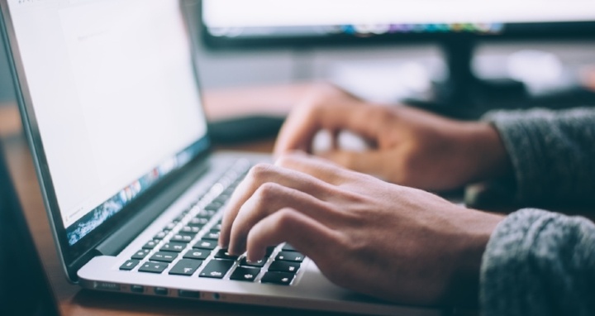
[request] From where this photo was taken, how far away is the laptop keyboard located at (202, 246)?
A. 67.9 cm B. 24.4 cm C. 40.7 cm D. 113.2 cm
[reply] A
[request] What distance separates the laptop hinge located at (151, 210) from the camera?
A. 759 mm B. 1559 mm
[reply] A
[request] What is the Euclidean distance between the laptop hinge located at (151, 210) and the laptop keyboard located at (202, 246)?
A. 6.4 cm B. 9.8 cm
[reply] B
